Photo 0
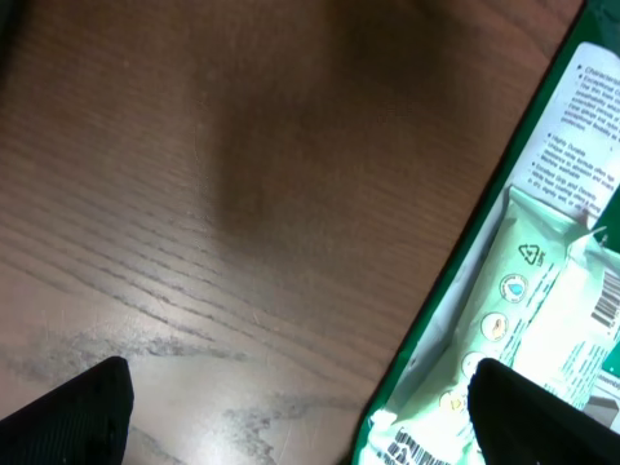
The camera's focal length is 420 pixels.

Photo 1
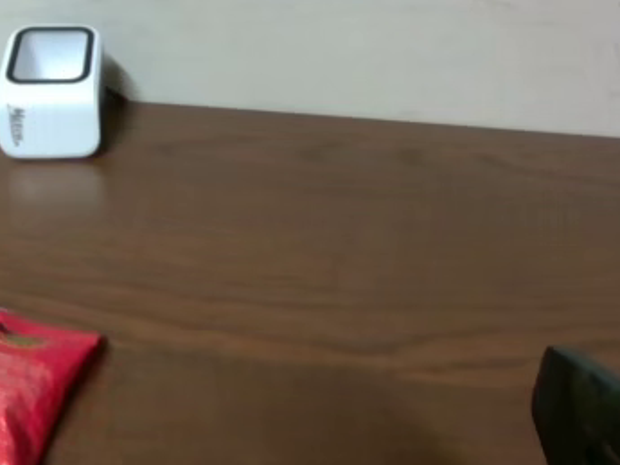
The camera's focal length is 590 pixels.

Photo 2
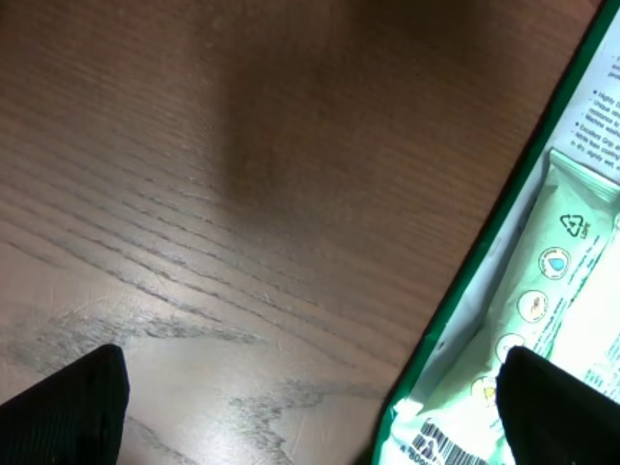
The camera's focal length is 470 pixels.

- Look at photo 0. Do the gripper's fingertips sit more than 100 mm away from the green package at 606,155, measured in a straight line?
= yep
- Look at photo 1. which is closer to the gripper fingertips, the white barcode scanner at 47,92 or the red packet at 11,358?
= red packet
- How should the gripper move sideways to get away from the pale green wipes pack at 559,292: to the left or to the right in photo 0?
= left
